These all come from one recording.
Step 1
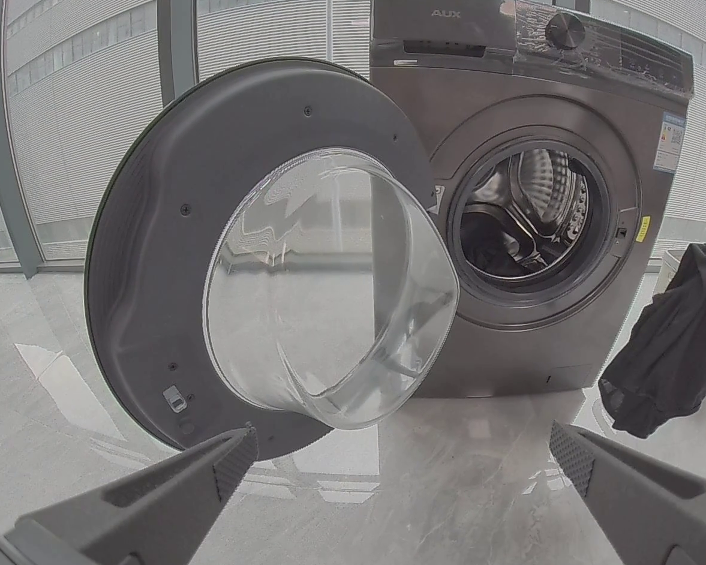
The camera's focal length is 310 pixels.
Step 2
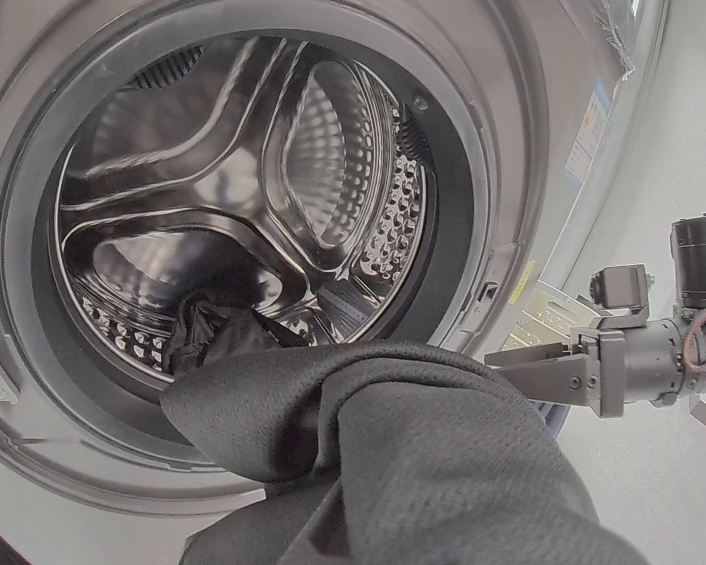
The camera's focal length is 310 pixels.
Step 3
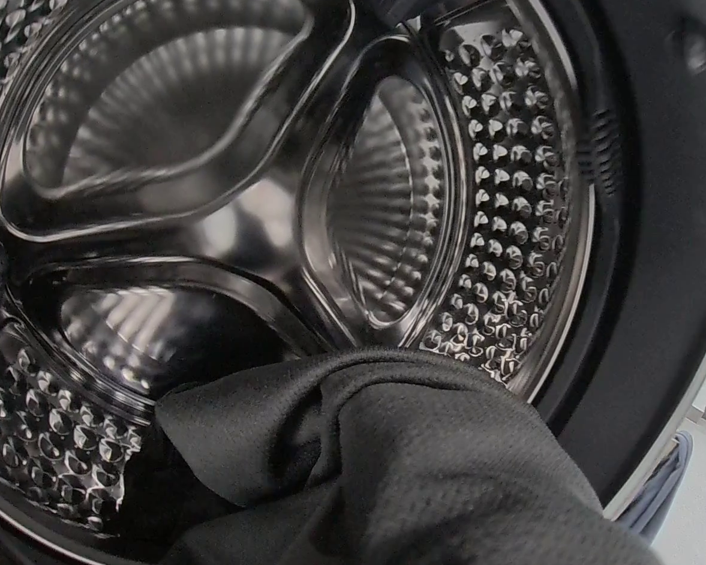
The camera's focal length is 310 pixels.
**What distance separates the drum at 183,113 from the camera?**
225 millimetres

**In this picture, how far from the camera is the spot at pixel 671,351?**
93 millimetres

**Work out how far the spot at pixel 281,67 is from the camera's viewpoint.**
242 millimetres

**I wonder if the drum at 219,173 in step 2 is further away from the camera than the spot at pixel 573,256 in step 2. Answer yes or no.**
No

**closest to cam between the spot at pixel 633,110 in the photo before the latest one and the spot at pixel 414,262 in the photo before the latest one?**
The spot at pixel 414,262 in the photo before the latest one

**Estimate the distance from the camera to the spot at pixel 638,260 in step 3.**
106 millimetres

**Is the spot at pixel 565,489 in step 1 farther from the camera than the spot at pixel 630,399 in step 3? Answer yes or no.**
Yes

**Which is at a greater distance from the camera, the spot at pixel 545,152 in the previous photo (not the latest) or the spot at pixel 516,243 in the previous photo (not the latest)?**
The spot at pixel 516,243 in the previous photo (not the latest)

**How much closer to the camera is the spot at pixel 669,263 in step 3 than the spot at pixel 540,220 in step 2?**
183 millimetres

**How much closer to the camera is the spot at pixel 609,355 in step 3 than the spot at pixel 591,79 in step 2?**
78 millimetres

